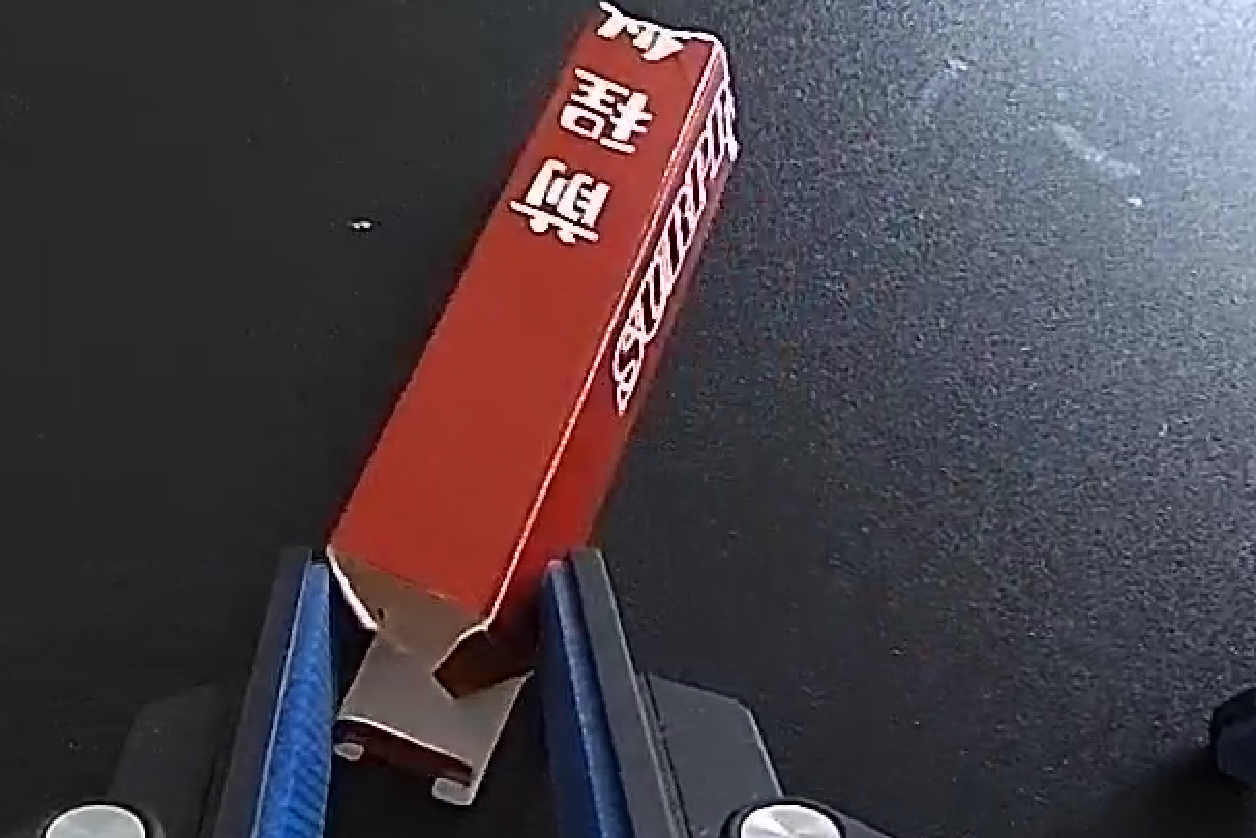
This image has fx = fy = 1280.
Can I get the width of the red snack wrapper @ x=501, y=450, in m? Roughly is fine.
0.02
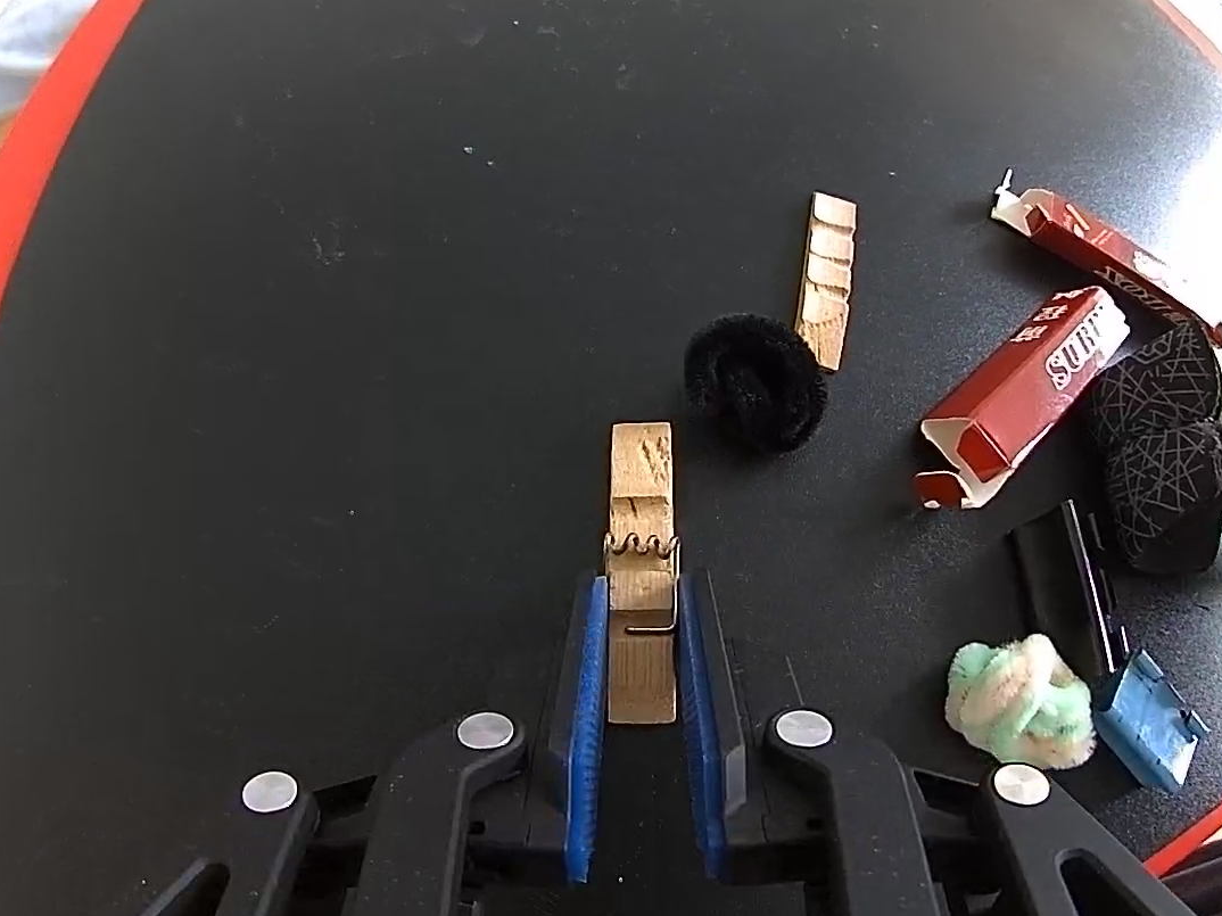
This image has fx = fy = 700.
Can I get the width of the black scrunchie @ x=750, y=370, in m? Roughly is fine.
0.03
